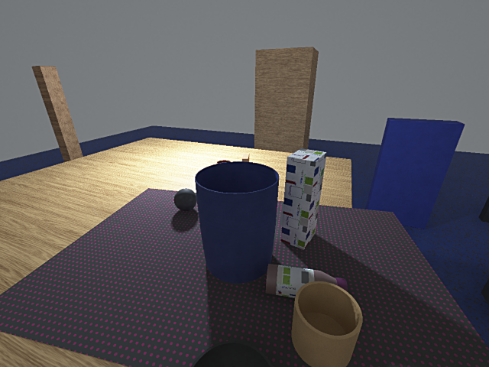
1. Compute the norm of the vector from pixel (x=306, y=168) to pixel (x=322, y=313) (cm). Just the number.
21.5
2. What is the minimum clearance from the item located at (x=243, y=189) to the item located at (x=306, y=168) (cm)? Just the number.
3.1
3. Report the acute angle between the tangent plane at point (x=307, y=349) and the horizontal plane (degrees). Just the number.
89
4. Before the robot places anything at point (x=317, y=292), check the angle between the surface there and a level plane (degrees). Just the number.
90
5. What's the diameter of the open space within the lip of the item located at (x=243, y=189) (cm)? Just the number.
12.8
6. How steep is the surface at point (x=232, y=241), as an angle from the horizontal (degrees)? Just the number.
89
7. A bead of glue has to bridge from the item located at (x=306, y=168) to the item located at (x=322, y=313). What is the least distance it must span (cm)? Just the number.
13.1
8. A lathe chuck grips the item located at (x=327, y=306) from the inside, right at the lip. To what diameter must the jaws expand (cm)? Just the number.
6.7
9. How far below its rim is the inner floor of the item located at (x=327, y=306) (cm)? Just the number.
5.4
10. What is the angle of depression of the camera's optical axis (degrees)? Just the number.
24
